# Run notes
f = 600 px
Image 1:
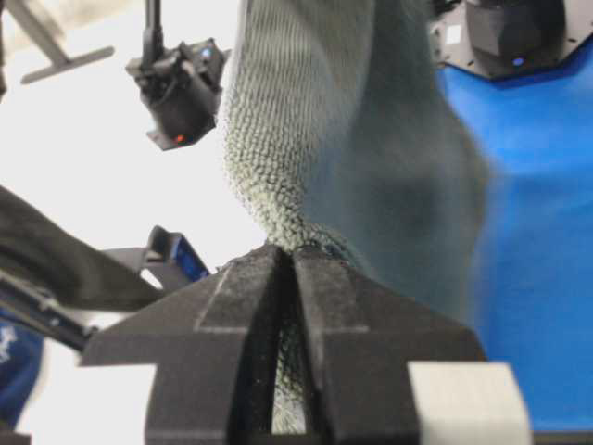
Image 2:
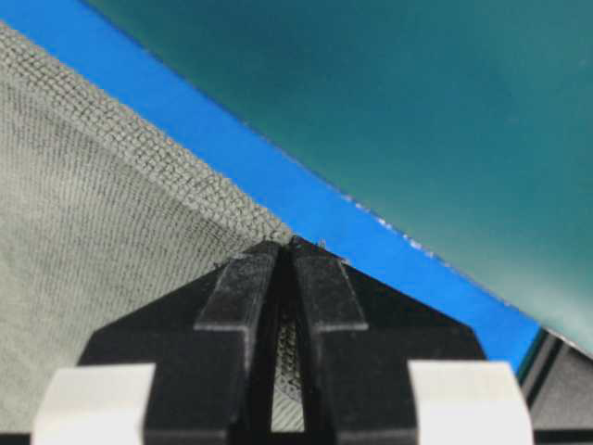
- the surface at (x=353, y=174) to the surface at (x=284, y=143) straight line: 5.7 cm.
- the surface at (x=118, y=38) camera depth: 44.1 cm.
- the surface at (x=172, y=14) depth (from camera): 43.4 cm.
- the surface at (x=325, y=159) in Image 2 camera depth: 44.5 cm.
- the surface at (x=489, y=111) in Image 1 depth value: 73.0 cm.
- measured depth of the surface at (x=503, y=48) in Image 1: 76.1 cm.
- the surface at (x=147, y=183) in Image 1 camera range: 87.0 cm.
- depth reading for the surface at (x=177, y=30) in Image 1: 109.6 cm.
